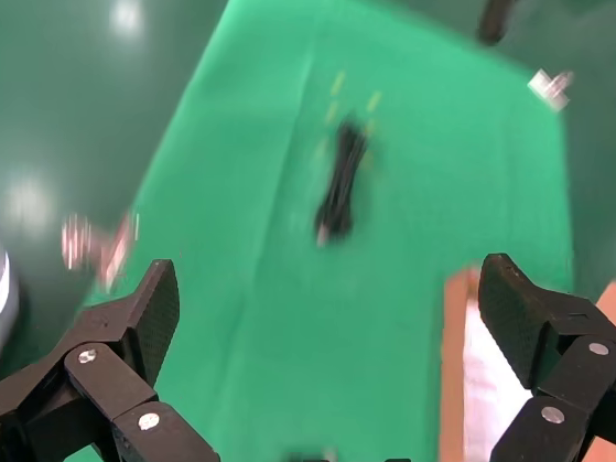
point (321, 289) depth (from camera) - 51.3 cm
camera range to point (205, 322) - 45.7 cm
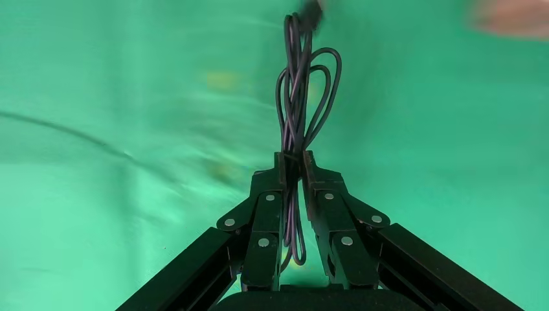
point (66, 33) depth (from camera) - 16.4 cm
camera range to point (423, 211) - 25.0 cm
